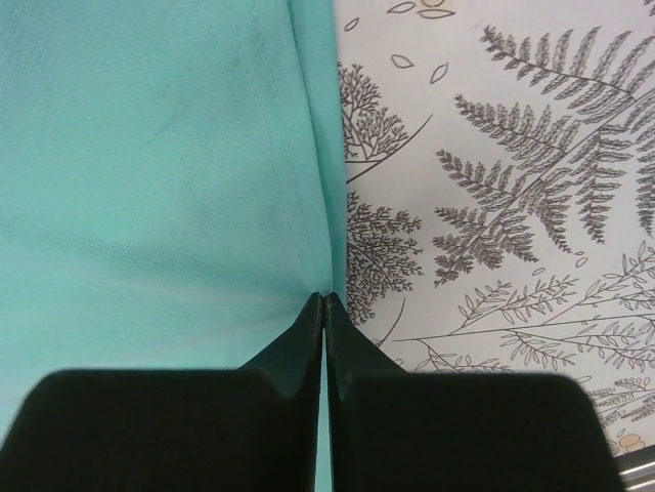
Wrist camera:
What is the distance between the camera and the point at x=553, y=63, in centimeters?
Its depth is about 12.3 cm.
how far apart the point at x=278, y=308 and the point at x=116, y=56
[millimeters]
roughly 100 mm
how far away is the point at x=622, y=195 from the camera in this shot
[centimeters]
I'd say 14.5 cm.
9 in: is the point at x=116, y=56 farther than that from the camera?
nope
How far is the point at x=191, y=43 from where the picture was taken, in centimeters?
Depth: 11.6 cm.
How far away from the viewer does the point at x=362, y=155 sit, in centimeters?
It's 13.5 cm away.
